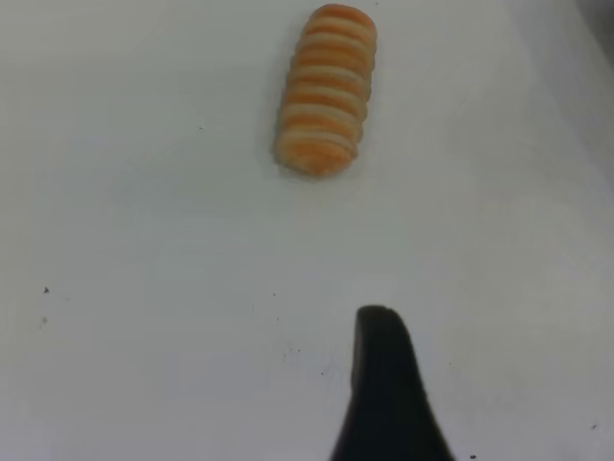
Input: Hey, how wide's the bread? (in inches) Just the number.
Output: 2.6
Input: What's the distance from my viewpoint to the bread? (in inches) Just the number.
Output: 20.3
